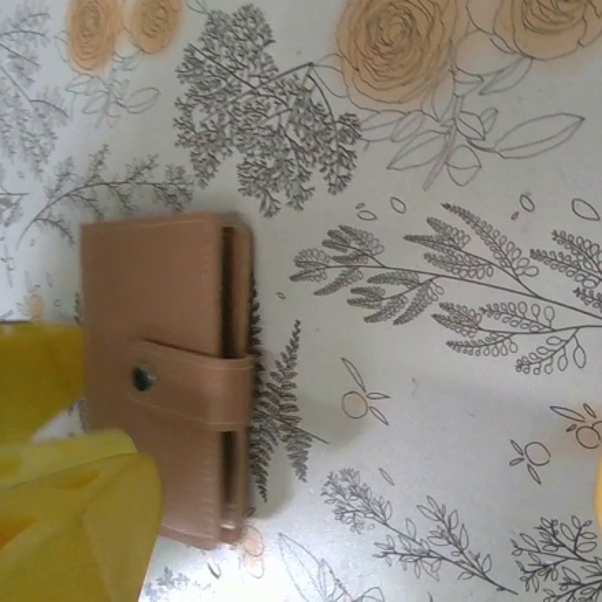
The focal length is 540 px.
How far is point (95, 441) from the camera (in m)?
0.12
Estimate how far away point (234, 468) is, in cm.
17.0
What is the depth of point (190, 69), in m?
0.19
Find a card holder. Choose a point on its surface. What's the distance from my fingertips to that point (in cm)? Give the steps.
Where the fingertips would meet: at (378, 476), depth ≈ 9.3 cm
Card holder: at (166, 281), depth ≈ 17.3 cm
Ahead = object depth - fingertip depth = 17.3 - 9.3 = 8.0 cm
Right of the fingertips ≈ -6.8 cm
Down from the fingertips ≈ -3.3 cm
Distance = √(ahead² + right² + down²) = √(8.0² + (-6.8)² + (-3.3)²) = 11.0 cm
